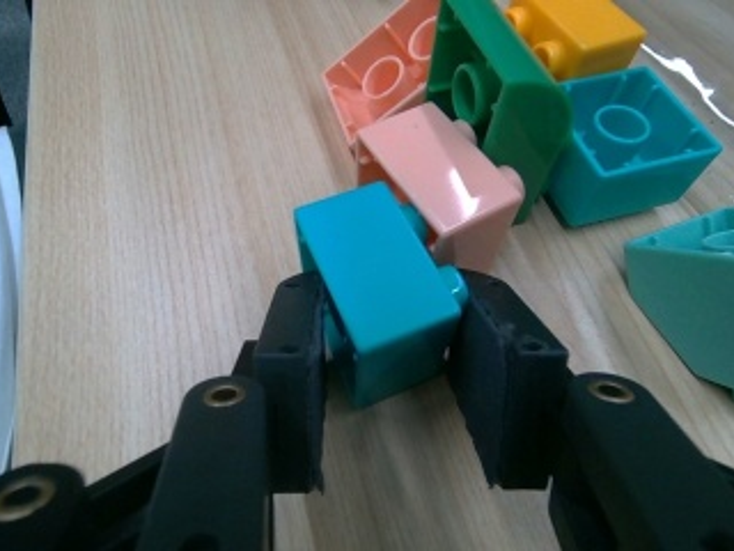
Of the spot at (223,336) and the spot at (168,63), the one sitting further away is the spot at (168,63).
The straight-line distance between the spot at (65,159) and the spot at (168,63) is 0.048 metres.
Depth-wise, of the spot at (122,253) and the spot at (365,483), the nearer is the spot at (365,483).
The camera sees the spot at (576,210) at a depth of 0.124 metres.
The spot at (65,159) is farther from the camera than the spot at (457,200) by 0.051 metres.
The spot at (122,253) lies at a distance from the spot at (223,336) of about 0.037 metres.
